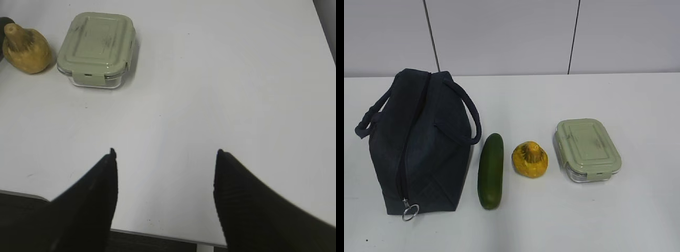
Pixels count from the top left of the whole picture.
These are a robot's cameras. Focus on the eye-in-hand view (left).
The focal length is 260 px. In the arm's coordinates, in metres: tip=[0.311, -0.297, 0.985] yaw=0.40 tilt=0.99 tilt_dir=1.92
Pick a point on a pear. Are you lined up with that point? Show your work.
Pear: pixel (25, 48)
Spot straight below the gripper: (149, 238)
Offset right in the picture ≈ -0.190 m
Offset up in the picture ≈ 0.251 m
Picture right, in the arm's axes = (cos(yaw), sin(yaw)) = (cos(0.40), sin(0.40)) = (0.921, 0.389)
Picture up, in the arm's axes = (-sin(yaw), cos(yaw)) = (-0.389, 0.921)
Move = offset right × picture right + offset up × picture up = -0.190 × (0.921, 0.389) + 0.251 × (-0.389, 0.921) = (-0.273, 0.157) m
Goal = tip + move = (0.311, -0.297) + (-0.273, 0.157) = (0.038, -0.140) m
Length of the move = √((-0.273)² + 0.157²) = 0.315 m
Lined up (within 0.02 m)? 0.315 ≥ 0.02, so no
